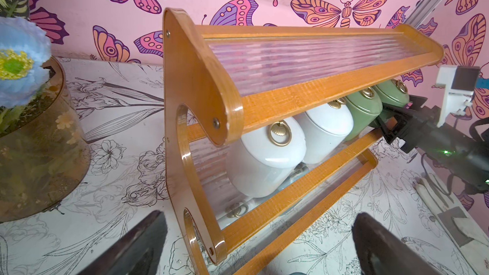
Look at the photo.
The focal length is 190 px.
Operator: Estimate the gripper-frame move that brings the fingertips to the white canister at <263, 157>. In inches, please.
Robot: 0.1 in right, 1.0 in down, 3.1 in forward.
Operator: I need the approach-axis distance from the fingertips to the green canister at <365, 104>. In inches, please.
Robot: 8.1 in.
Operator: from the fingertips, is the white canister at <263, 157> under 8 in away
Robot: Yes.
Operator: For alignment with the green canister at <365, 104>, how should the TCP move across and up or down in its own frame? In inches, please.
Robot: 6.2 in right, 1.4 in down.
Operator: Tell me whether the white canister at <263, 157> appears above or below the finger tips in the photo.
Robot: Above.
